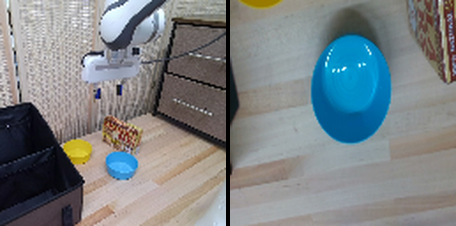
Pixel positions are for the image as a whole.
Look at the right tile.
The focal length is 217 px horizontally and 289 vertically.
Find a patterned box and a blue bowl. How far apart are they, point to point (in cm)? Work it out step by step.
Patterned box: pixel (435, 36), depth: about 23.0 cm
Blue bowl: pixel (352, 89), depth: about 36.3 cm
Gap in the image plane: about 8.6 cm
Depth gap = 36.3 - 23.0 = 13.3 cm
Distance = sqrt(gap in the image plane^2 + depth gap^2) = sqrt(8.6^2 + 13.3^2) = 15.8 cm
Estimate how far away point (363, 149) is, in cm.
40.7
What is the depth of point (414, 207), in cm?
45.7
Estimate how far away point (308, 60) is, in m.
0.348
